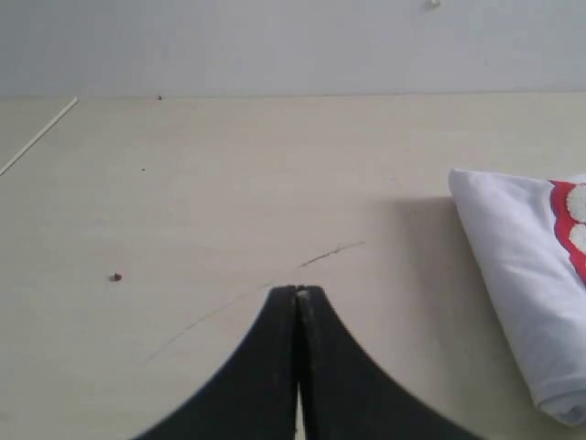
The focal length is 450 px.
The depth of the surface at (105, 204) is 18.4 inches.
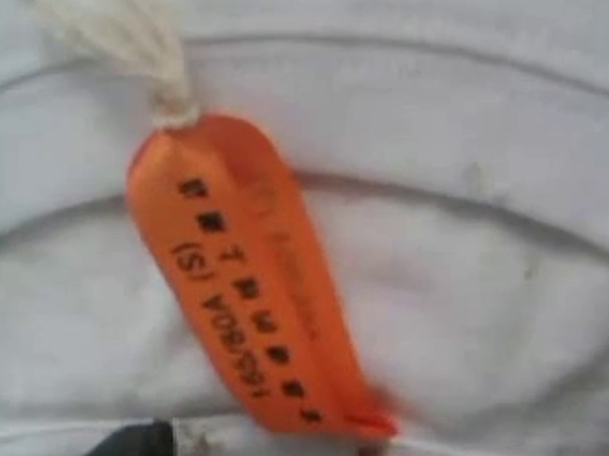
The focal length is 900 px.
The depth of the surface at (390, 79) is 4.4 inches.
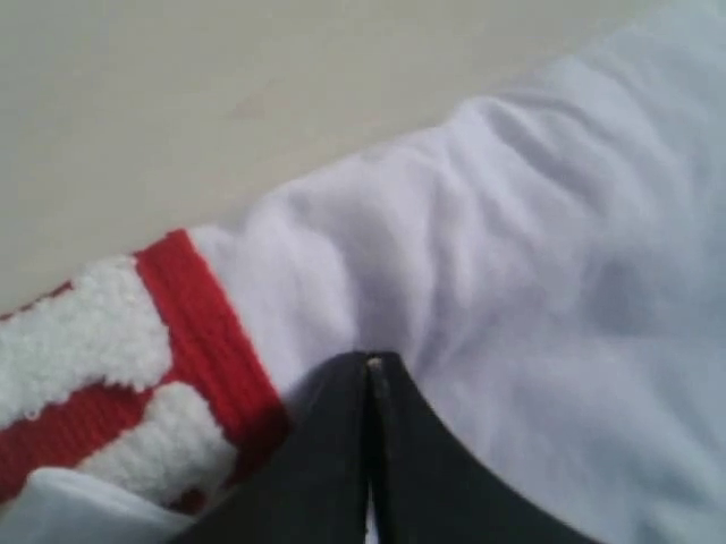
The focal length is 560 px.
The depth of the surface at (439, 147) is 5.4 inches.
